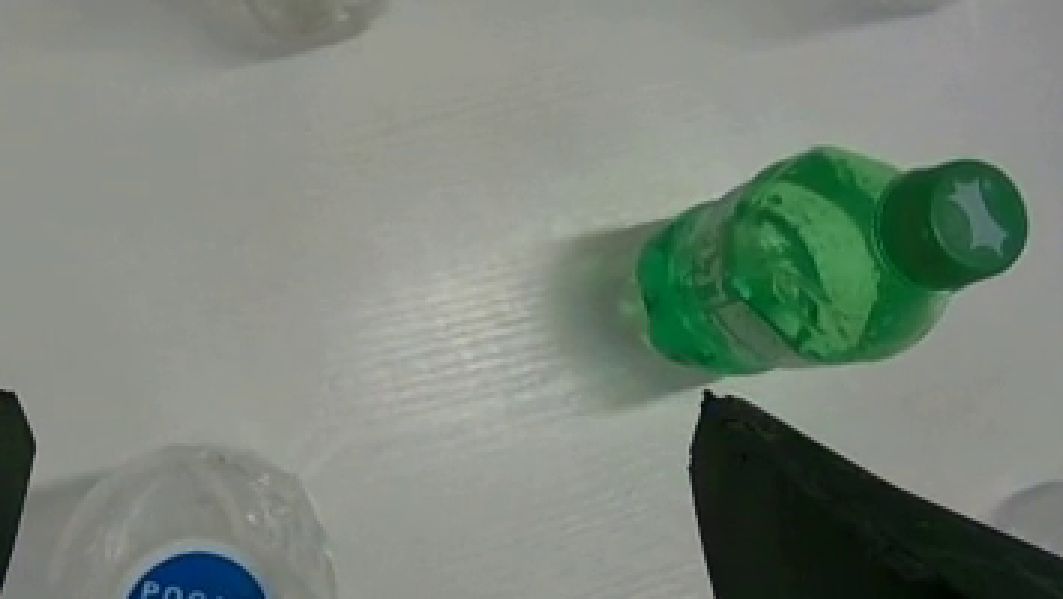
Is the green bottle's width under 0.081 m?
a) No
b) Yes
b
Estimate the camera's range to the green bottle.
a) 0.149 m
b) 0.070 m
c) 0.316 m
c
